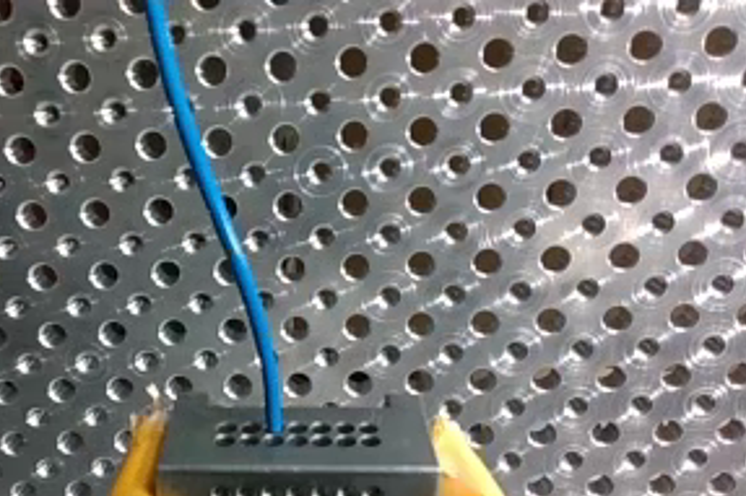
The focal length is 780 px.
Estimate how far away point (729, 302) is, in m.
0.24
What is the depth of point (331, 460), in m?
0.12
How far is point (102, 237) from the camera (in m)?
0.25
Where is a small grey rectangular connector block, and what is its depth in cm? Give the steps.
Location: (341, 473)
Edges: (162, 460), (438, 463)
Size in pixels = sqrt((438 - 162)^2 + (463 - 460)^2) = 276 px
True size: about 4.1 cm
Distance = focal length * true size / size in pixels = 780 * 4.1 / 276 = 11.6 cm
